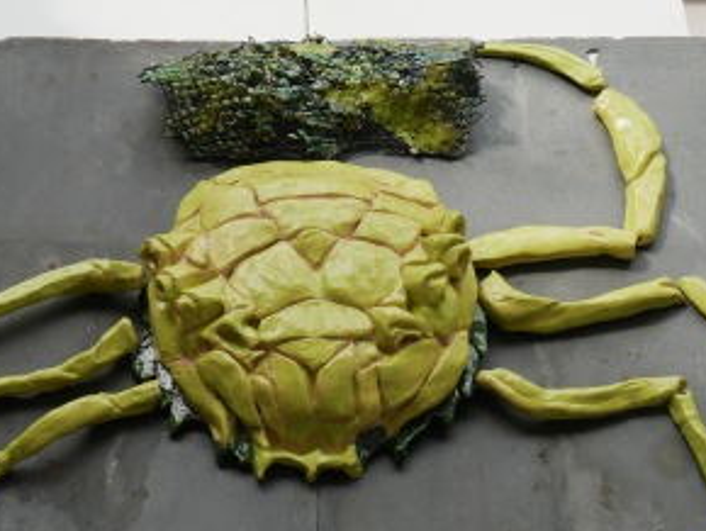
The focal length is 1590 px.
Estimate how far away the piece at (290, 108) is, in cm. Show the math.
Opposite edges: (140, 79), (480, 73)
Real size ~ 23.6 cm
Apparent size = sqrt((480 - 140)**2 + (79 - 73)**2) = 340 px
Distance = focal length * real size / apparent size = 1590 * 23.6 / 340 = 110.4 cm
